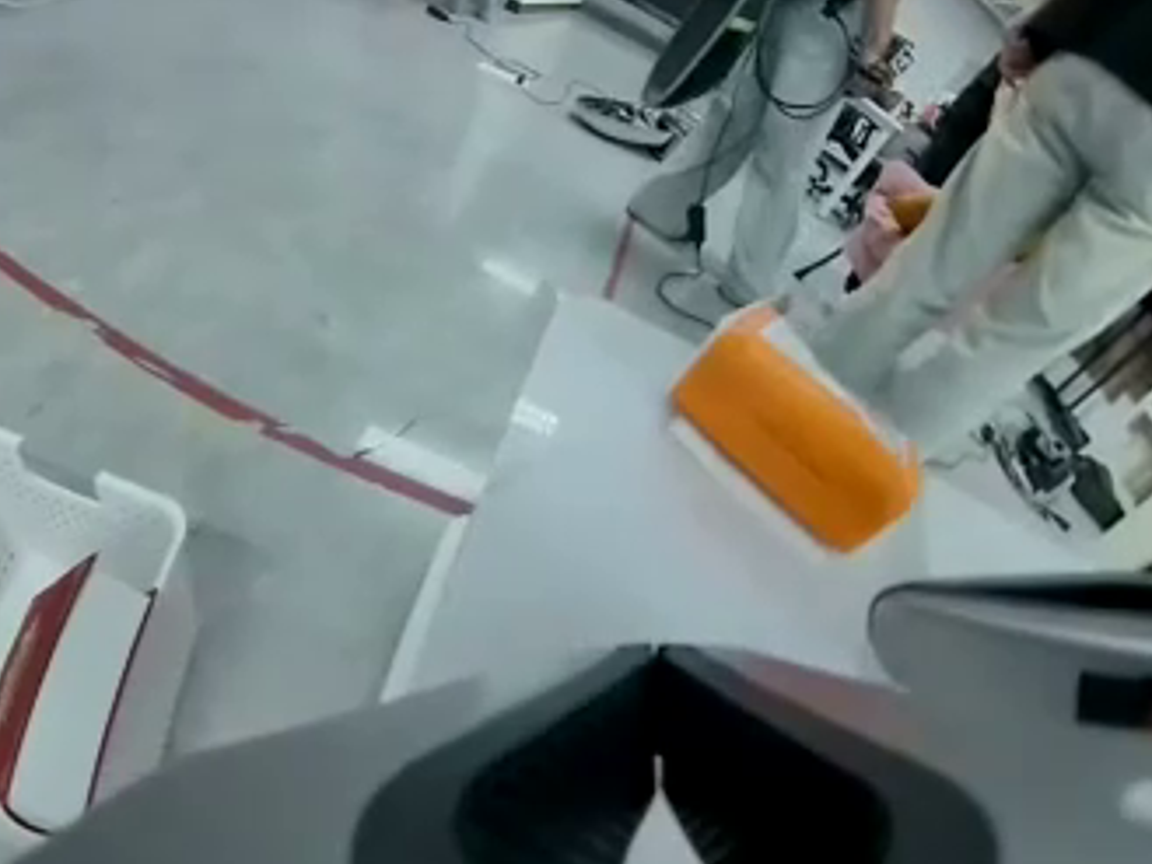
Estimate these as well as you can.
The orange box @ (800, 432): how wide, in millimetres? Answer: 81 mm, roughly.
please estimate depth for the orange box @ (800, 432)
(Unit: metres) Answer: The depth is 0.300 m.
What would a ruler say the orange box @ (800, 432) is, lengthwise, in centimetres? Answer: Estimated 15.3 cm.
